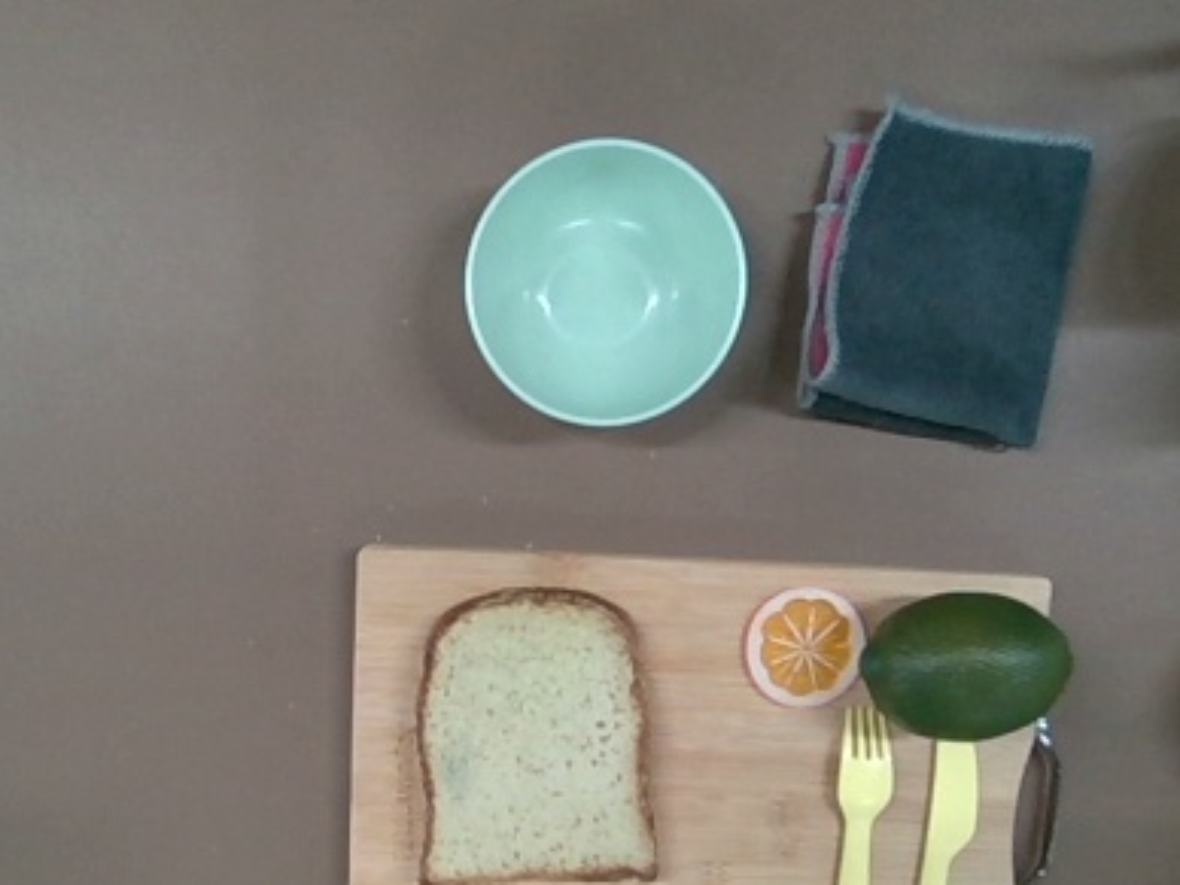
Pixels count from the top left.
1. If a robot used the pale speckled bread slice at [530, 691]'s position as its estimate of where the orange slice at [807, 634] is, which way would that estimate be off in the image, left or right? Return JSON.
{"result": "left"}
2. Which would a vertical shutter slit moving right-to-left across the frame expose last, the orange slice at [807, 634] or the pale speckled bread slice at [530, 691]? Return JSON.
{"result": "the pale speckled bread slice"}
